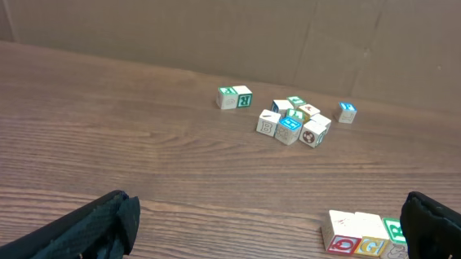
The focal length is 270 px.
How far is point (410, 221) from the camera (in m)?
0.089
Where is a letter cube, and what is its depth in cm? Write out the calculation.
Location: (269, 117)
Edge pixels: (264, 133), (271, 111)
Apparent span = sqrt((271 - 264)^2 + (133 - 111)^2) = 23 px
True span ≈ 3.8 cm
Distance = focal length * true span / apparent span = 270 * 3.8 / 23 = 44.6 cm
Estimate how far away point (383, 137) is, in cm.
51.6
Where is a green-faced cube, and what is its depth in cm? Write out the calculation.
Location: (228, 94)
Edge pixels: (227, 87), (227, 108)
Apparent span = 108 - 87 = 21 px
True span ≈ 3.9 cm
Distance = focal length * true span / apparent span = 270 * 3.9 / 21 = 50.1 cm
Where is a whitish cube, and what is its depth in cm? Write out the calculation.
Location: (312, 131)
Edge pixels: (302, 128), (322, 138)
Apparent span = sqrt((322 - 302)^2 + (138 - 128)^2) = 22 px
True span ≈ 3.6 cm
Distance = focal length * true span / apparent span = 270 * 3.6 / 22 = 44.2 cm
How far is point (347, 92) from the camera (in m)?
0.660
